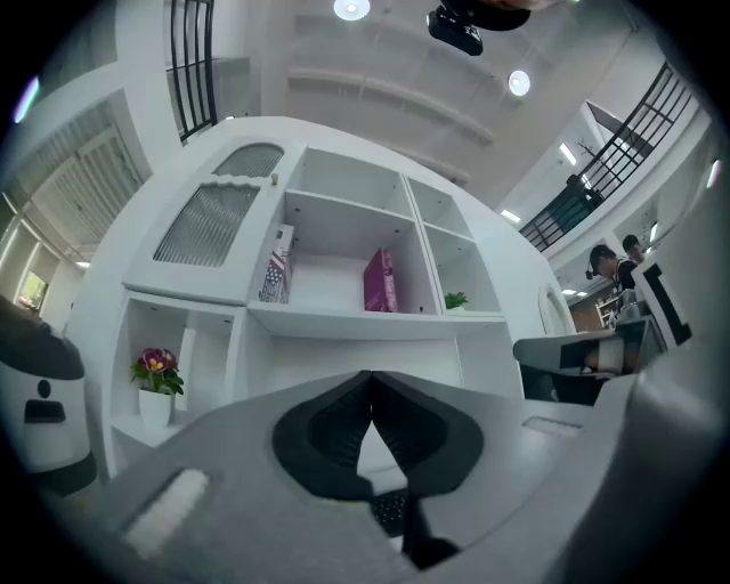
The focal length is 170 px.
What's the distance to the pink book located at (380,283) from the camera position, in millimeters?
roughly 495 millimeters
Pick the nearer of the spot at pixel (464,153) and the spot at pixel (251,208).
the spot at pixel (251,208)
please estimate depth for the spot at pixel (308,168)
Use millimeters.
roughly 603 millimeters
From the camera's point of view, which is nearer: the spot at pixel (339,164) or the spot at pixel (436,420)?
the spot at pixel (436,420)
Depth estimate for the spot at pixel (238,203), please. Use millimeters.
roughly 322 millimeters
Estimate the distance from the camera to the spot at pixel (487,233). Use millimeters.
roughly 1200 millimeters
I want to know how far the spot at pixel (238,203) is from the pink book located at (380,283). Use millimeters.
roughly 421 millimeters
